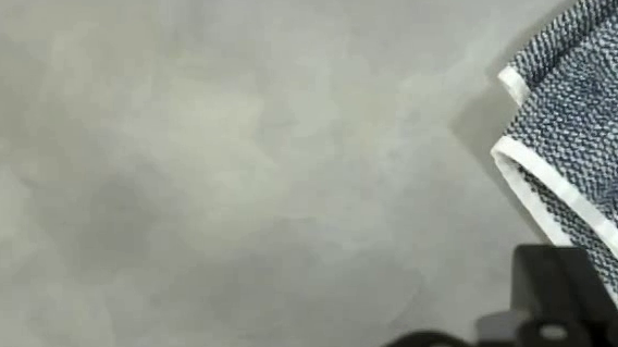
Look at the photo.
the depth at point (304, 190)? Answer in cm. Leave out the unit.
41.6
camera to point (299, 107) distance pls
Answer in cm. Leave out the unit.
40.8
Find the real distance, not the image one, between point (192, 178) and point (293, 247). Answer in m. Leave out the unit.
0.063
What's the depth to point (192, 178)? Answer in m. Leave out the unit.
0.424
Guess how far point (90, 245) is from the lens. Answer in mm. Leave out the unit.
439
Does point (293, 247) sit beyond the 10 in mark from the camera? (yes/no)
Yes
